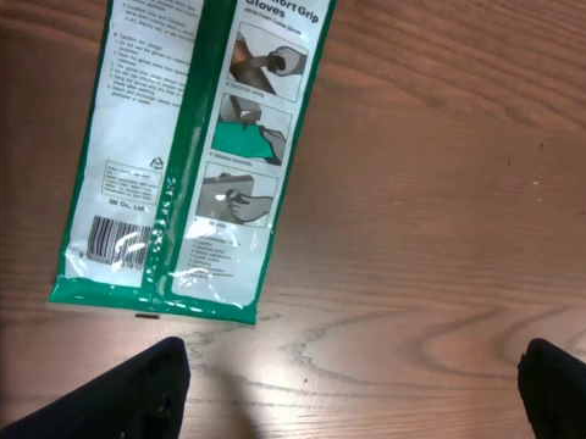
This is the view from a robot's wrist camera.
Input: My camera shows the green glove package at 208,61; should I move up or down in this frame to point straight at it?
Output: up
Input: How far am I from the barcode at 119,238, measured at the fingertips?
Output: approximately 23.2 cm
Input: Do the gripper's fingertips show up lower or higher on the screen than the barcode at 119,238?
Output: lower
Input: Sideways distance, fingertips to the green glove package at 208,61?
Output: 9.4 cm to the left
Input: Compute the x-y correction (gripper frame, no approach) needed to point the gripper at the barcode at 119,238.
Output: 15.6 cm to the left, 5.6 cm down
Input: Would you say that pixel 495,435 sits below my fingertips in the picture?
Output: yes
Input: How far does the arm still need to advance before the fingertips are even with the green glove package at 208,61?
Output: approximately 20.9 cm
